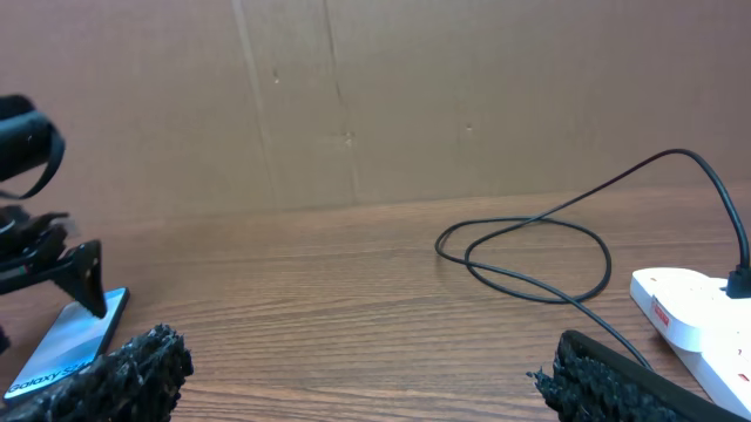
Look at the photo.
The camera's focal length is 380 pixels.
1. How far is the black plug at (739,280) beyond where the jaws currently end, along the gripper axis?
Close to 15.3 centimeters.
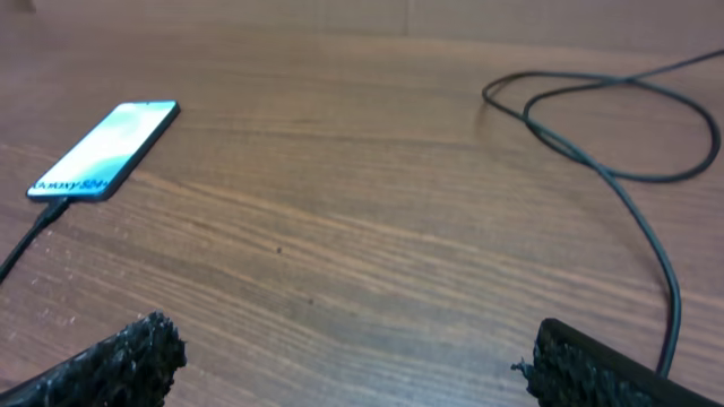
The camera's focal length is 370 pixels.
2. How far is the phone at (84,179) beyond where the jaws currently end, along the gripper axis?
Close to 22.9 centimeters.
